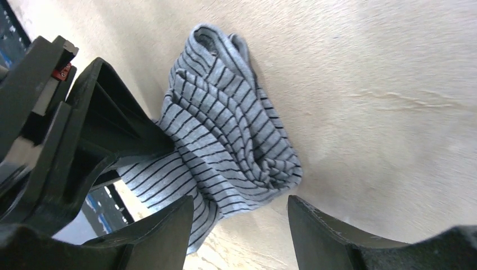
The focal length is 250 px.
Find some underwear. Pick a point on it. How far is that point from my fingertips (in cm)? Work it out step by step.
Where the fingertips would meet: at (238, 198), depth ~ 14.6 cm
Underwear: at (225, 141), depth ~ 14.9 cm
Ahead = object depth - fingertip depth = 14.9 - 14.6 = 0.3 cm
Right of the fingertips ~ -0.8 cm
Down from the fingertips ~ -3.4 cm
Distance = sqrt(ahead**2 + right**2 + down**2) = sqrt(0.3**2 + (-0.8)**2 + (-3.4)**2) = 3.5 cm
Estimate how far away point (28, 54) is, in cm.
9.6
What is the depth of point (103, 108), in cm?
13.5
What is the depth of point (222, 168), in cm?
15.5
